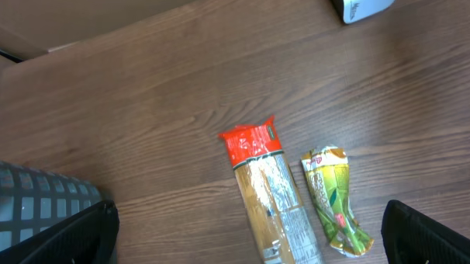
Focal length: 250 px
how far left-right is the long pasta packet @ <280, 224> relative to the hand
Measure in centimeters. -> Best guess: 4.6 centimeters right.
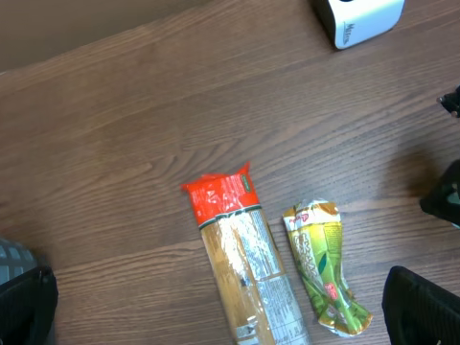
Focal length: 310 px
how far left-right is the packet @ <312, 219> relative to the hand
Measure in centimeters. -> Best guess: 10.4 centimeters right.
